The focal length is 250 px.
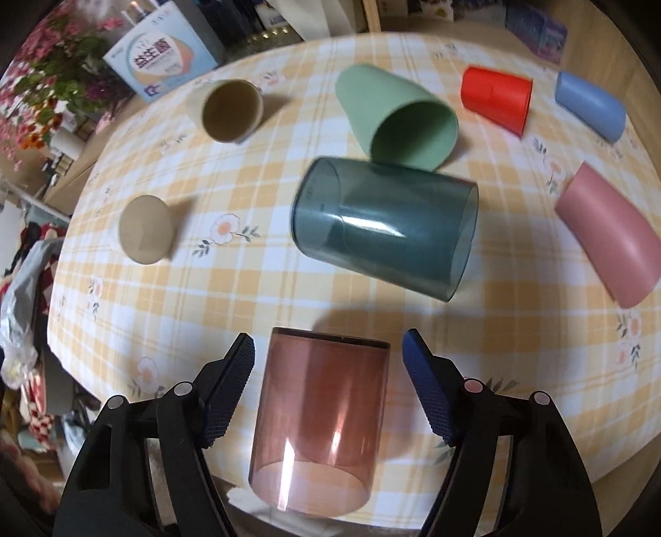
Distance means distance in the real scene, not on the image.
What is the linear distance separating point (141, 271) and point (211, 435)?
237 millimetres

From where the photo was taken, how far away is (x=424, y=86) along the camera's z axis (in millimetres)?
211

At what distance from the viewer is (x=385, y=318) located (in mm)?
160

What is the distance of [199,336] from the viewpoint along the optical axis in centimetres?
18.8

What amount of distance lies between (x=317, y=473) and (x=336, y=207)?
0.123m

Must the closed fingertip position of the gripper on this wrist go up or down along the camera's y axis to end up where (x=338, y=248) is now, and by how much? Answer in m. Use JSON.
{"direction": "up", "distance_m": 0.050}

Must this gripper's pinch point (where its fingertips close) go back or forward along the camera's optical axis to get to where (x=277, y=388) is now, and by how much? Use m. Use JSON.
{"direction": "back", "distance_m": 0.027}

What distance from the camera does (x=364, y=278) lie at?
170mm

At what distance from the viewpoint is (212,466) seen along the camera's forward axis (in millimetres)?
154

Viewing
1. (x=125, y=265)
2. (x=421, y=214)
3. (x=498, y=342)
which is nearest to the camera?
(x=421, y=214)

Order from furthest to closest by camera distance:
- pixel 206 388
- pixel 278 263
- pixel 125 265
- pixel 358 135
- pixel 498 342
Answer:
1. pixel 125 265
2. pixel 278 263
3. pixel 358 135
4. pixel 498 342
5. pixel 206 388

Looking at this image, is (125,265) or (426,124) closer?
(426,124)

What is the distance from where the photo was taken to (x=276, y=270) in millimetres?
186

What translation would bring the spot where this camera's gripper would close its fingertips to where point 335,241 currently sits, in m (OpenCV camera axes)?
(0.003, -0.053, 0.001)

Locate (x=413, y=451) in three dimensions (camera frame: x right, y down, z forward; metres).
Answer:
(0.057, 0.115, 0.130)

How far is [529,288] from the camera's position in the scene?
5.48 inches

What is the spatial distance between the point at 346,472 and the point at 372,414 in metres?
0.030

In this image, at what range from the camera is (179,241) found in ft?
0.726

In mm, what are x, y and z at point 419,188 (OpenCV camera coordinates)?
(44, -41, 109)

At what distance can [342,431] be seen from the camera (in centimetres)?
9.1

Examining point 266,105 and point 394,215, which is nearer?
point 394,215

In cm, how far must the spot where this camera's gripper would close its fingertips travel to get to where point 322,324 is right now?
3.9

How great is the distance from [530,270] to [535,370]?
72mm

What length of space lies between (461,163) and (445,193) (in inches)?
4.18

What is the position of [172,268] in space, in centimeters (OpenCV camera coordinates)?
(-14.8, -0.6, 21.4)

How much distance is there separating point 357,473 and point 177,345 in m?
0.180
